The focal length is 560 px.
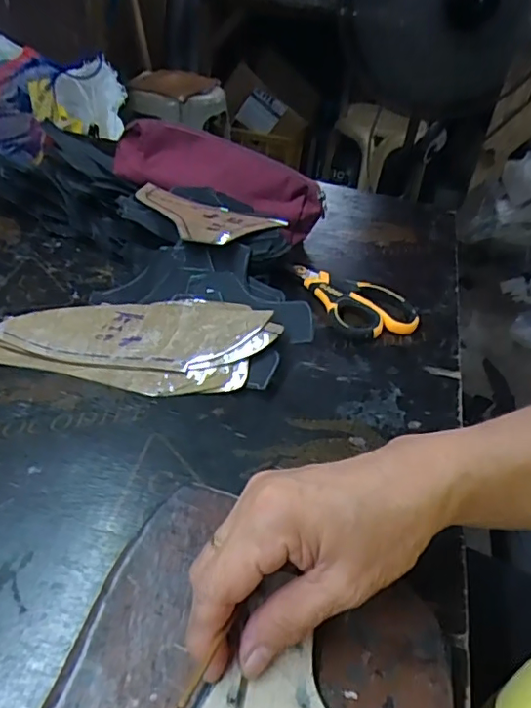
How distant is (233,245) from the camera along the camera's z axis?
1.655 ft

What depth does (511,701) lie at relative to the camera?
1.002 ft

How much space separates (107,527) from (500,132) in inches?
68.13

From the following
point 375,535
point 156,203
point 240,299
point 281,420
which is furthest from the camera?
point 156,203

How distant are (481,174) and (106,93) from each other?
125.8 centimetres

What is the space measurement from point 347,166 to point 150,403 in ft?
6.29

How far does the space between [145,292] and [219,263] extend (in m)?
0.07

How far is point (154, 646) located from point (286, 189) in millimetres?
459

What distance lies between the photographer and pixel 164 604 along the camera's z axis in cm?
27.7

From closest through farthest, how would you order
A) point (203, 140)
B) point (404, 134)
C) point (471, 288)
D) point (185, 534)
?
point (185, 534)
point (203, 140)
point (404, 134)
point (471, 288)

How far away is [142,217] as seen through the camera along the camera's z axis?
50.7cm

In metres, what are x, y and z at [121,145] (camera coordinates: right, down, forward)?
(-0.162, -0.234, 0.630)

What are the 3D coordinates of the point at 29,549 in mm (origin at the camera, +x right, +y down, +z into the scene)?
(-132, 110, 314)

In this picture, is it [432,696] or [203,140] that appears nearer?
[432,696]

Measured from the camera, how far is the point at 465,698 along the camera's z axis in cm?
27.5

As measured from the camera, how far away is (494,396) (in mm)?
1530

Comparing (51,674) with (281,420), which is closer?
(51,674)

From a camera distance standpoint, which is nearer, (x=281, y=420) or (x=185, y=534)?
(x=185, y=534)

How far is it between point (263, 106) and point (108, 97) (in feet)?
4.94

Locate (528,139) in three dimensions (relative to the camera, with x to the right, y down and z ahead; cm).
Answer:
(79.1, -64.4, 168.3)

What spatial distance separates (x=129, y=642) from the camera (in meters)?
0.26

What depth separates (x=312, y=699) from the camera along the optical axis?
0.805ft

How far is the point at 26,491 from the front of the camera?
0.34 meters
